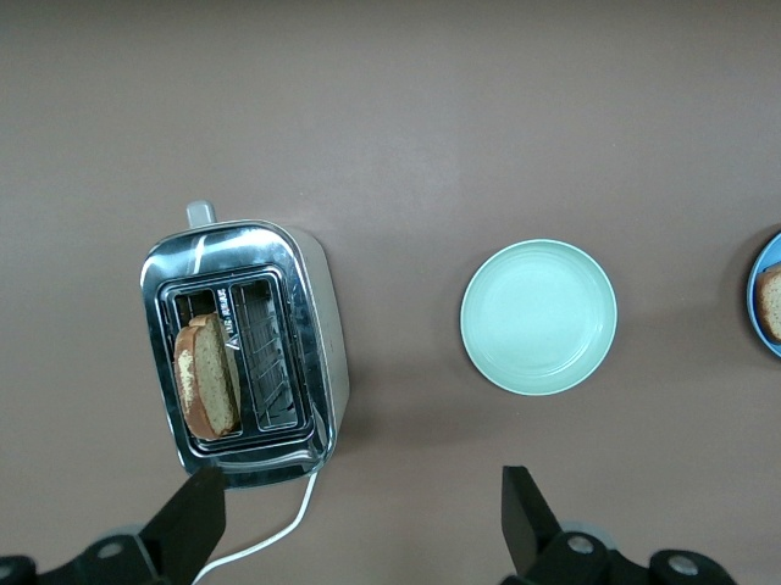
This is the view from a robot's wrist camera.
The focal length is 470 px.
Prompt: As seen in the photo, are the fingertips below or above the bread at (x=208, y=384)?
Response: The fingertips appear below the bread at (x=208, y=384) in the photo.

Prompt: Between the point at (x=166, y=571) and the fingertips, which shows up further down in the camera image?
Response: The point at (x=166, y=571) is further down in the camera image.

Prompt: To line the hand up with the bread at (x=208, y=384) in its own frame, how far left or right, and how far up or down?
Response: The gripper should go 149 mm to the left and 33 mm down.

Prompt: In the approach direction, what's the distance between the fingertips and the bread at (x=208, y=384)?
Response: It's 236 mm.

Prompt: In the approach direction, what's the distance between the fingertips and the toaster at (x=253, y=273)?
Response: The toaster at (x=253, y=273) is 263 mm ahead.

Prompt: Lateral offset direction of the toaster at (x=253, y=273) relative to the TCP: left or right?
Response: Looks like left.

